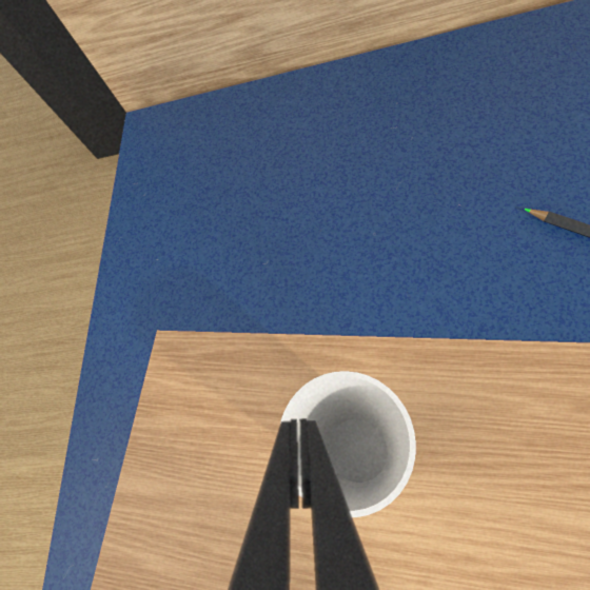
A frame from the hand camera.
How far back from the lens is point 52,100? In centimetres, please. Number only.
Answer:
134.9
What's farther from the viewpoint: point 185,160 or the cup @ 359,436?
Answer:
point 185,160
Is the camera more than 20 centimeters away from point 336,159? Write 1 for yes and 0 for no.
Answer:
1
Tell me the distance between the camera and point 187,455. In centimetres, please. Number only.
Answer:
34.0
Depth to point 87,562, please. In centimetres, please. Number only.
Answer:
32.1
How far apart, point to point, are point 187,455 and the cup @ 359,436? In centimetres, please. Number only.
Answer:
15.3
Which has the lower depth value, point 539,178 or point 63,237?
Answer:
point 539,178
